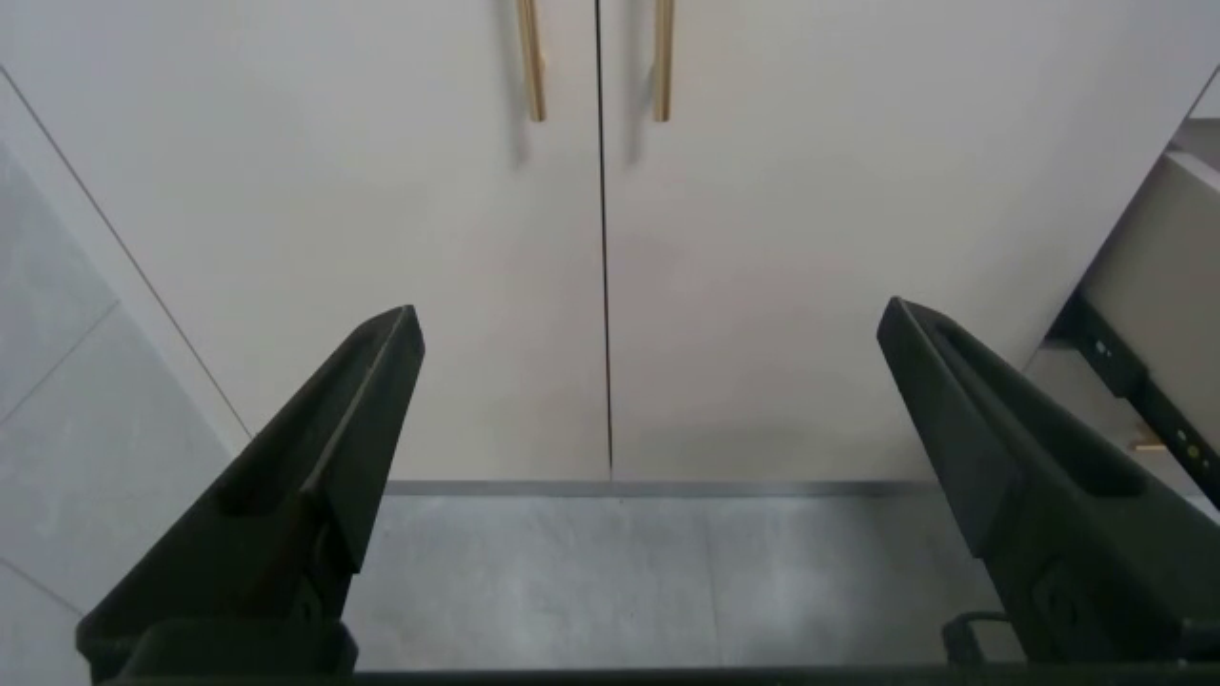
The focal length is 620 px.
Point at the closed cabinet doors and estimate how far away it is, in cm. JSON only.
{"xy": [763, 246], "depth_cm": 43.6}
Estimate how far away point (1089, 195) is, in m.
0.42
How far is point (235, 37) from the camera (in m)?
0.34
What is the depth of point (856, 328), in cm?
49.3
